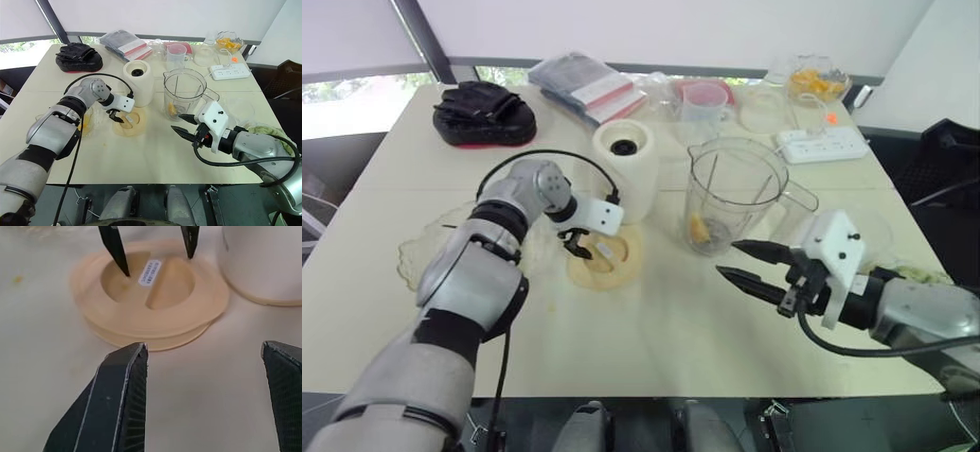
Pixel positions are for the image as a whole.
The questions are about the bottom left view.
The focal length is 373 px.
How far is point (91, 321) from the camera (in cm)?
29.7
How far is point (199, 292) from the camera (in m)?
0.323
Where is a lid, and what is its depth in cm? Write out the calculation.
Pixel: (159, 264)
Endpoints: (83, 313), (221, 277)
Apparent span = √((221 - 83)² + (313 - 277)²) = 143 px
Actual span ≈ 12.7 cm
Depth = focal length · actual span / apparent span = 373 · 12.7 / 143 = 33.1 cm
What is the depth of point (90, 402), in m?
0.068
